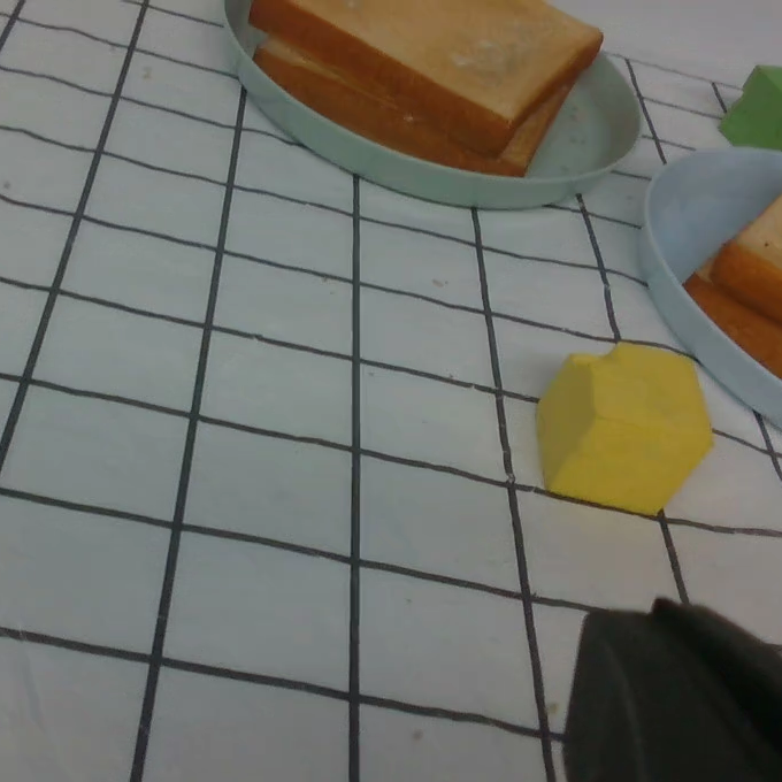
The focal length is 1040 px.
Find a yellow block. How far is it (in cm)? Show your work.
Pixel: (622, 427)
Endpoints: (537, 405), (712, 446)
Size in pixels = √((712 − 537)² + (446 − 405)²) = 180 px
Actual size ≈ 5.7 cm
Depth = focal length × actual size / size in pixels = 1040 × 5.7 / 180 = 32.9 cm
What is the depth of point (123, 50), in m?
0.472
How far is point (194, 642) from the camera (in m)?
0.258
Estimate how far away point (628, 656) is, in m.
0.103
